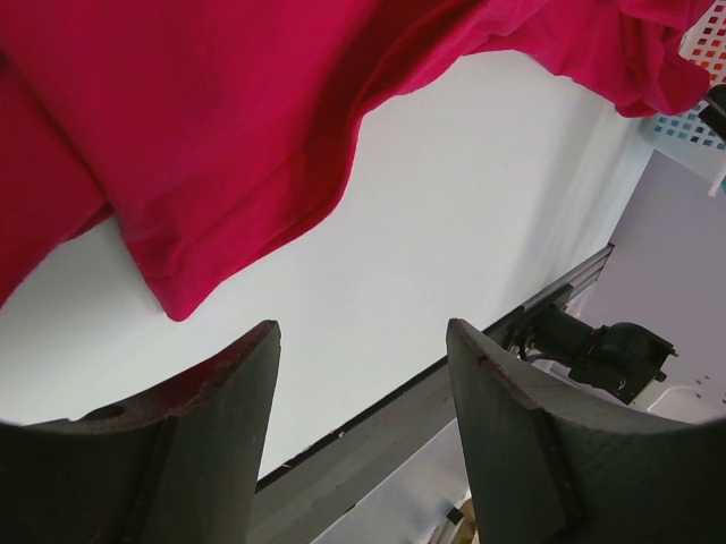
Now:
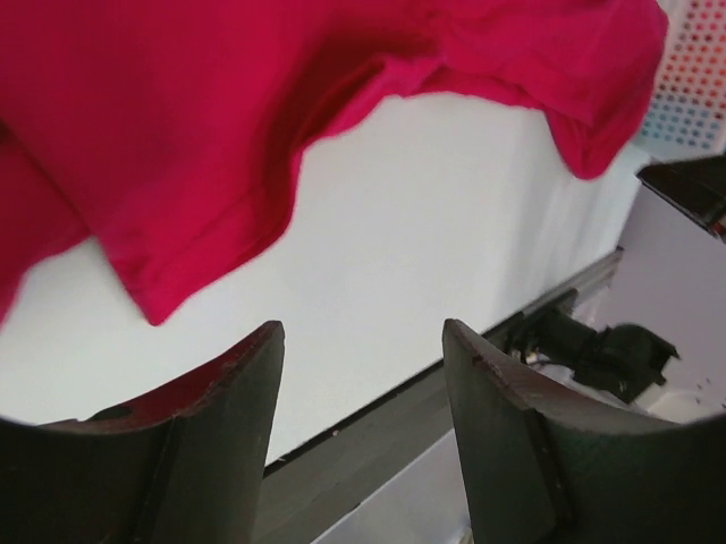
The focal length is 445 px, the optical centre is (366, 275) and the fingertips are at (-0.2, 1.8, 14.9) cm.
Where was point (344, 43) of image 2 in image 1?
out of view
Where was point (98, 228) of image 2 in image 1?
[122, 202]
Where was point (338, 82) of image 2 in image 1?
[418, 24]
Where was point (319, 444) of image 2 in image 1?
[323, 448]
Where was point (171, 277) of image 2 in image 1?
[196, 263]
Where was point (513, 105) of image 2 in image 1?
[558, 76]
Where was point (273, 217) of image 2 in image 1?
[319, 191]
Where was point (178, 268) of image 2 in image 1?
[207, 252]
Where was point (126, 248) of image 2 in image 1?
[147, 229]
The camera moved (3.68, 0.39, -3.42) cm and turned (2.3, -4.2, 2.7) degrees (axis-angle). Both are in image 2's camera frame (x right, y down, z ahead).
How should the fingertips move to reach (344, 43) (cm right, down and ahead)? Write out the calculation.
Same point in image 1: out of view, so can't triangulate
Depth by eye ~ 18.5 cm
Right of the camera ~ -0.9 cm
Down from the camera ~ -9.8 cm
From the fingertips = (right, down, depth) - fingertips = (-0.9, -9.8, 18.5) - (-0.2, 1.8, 14.9) = (-0.7, -11.6, 3.6) cm
Between the fingers? no
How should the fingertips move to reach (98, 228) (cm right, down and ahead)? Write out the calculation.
Same point in image 1: (122, 202)
Lens distortion: small
Corrected for the turn = (122, 202) rotated by (-2.3, 4.2, -2.7) degrees = (161, 233)
Parallax in x = 161 - 98 = 63 px
Pixels from centre = 161 - 366 = -205 px
Depth = (focal length * move right - pixels from centre * move ahead) / parallax = (445 * 3.68 - (-205) * (-3.42)) / 63 = (1637.6 - 701.1) / 63 = 936.5 / 63 = 14.9 cm
Right of the camera = (x - centre x) * depth / focal length = (98 - 366) * 14.9 / 445 = -9.0 cm
Down from the camera = (y - centre y) * depth / focal length = (228 - 275) * 14.9 / 445 = -1.6 cm
From the fingertips = (right, down, depth) - fingertips = (-9.0, -1.6, 14.9) - (-0.2, 1.8, 14.9) = (-8.8, -3.4, 0.0) cm
Between the fingers? no
